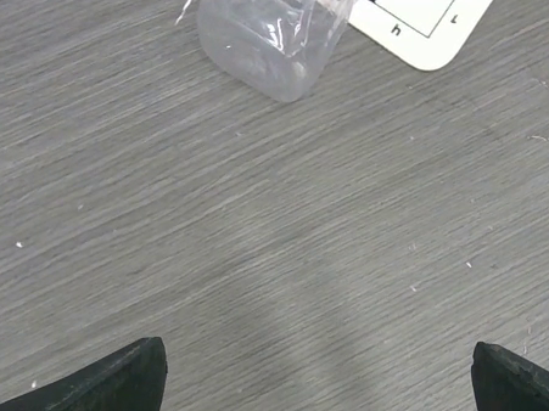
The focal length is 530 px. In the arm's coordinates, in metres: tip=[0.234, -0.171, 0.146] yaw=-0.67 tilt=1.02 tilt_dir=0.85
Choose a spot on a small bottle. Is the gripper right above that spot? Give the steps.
Small bottle: pixel (267, 32)
Spot straight below the gripper: (296, 355)
Error right in the picture: about -0.018 m
Error up in the picture: about 0.143 m
Picture right, in the arm's axes = (cos(yaw), sin(yaw)) = (cos(-0.67), sin(-0.67)) = (0.784, -0.621)
Picture up, in the arm's axes = (-sin(yaw), cos(yaw)) = (0.621, 0.784)
Move = error right * picture right + error up * picture up = -0.018 * (0.784, -0.621) + 0.143 * (0.621, 0.784) = (0.075, 0.123) m
Target = tip + move = (0.234, -0.171) + (0.075, 0.123) = (0.309, -0.048) m
Distance to move = sqrt(0.075^2 + 0.123^2) = 0.144 m
Lined up (within 0.02 m)? 0.144 >= 0.02, so no
